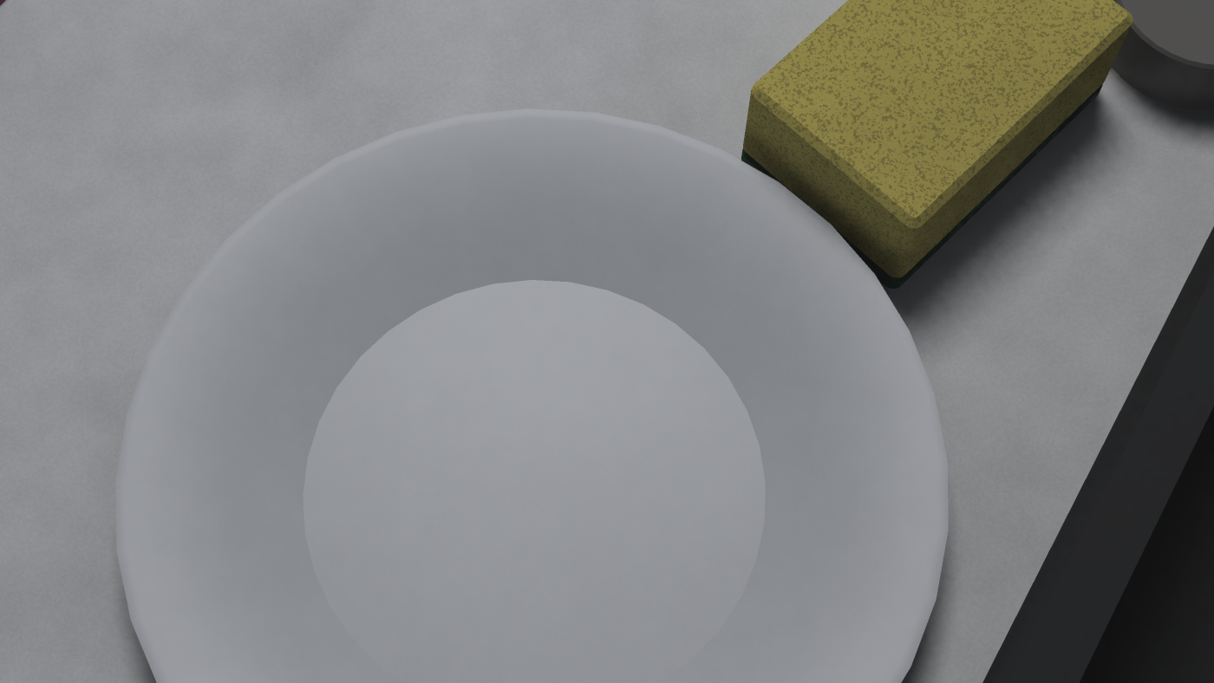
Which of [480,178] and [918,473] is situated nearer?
[918,473]

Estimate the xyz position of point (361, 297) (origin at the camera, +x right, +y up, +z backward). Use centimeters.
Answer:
(-6.6, 1.2, -51.1)

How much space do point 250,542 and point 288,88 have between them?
138mm

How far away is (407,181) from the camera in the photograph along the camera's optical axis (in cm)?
51.7

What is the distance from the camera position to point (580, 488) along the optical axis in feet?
1.62

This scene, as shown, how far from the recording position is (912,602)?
469 millimetres

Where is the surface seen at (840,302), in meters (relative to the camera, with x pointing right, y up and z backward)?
(0.062, 0.010, -0.503)

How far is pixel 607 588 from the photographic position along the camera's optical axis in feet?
1.59

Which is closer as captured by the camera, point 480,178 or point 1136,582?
point 1136,582

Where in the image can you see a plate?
(532, 427)

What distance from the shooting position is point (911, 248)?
1.635ft

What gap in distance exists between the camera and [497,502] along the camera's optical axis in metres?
0.49

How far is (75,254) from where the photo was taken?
52.5 centimetres

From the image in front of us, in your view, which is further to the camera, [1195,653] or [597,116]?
[597,116]

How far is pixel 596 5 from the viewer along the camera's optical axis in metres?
0.56

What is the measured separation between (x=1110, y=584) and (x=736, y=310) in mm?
137

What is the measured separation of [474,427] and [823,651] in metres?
0.11
